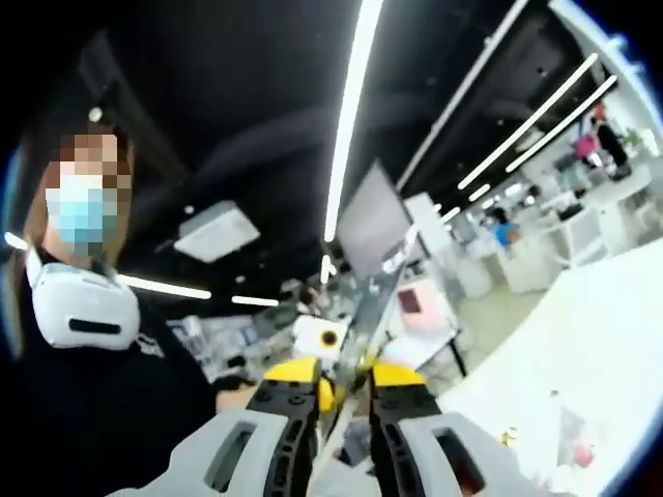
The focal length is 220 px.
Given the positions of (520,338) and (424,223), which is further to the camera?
(424,223)

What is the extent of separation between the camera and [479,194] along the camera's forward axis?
448.9cm

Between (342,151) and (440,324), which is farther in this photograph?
(342,151)

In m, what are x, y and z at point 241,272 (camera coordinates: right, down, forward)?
(-2.233, 0.277, 4.427)

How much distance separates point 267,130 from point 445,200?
4583mm

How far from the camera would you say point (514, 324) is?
1758mm

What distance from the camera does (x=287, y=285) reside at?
584.4 cm

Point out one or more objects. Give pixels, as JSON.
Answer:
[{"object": "white table", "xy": [591, 331]}]

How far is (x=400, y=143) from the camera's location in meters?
2.923

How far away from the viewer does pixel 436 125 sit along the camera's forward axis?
2566mm

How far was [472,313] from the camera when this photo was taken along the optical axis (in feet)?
9.244

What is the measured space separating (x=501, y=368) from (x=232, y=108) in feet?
7.813

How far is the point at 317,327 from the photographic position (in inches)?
10.64

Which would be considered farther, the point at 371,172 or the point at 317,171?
the point at 317,171

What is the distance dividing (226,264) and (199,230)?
6.171 feet

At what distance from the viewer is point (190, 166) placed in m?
1.645

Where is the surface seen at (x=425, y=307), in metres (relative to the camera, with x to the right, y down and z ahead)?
(0.320, 0.186, 0.819)

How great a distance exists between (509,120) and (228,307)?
771.7cm
